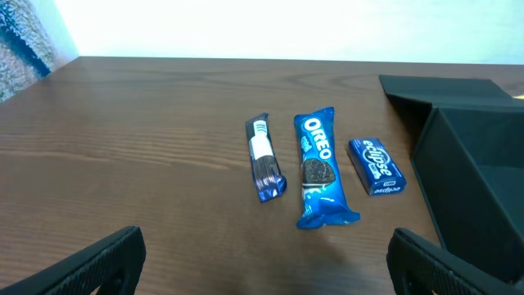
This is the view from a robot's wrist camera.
[request] Tell me if the small blue Eclipse box would slide into a 2.5 centimetres opening without touching the sides. (Y/N)
[reply] N
[request] From this vantage point, how far off is the small blue Eclipse box?
[reply] 28.6 centimetres
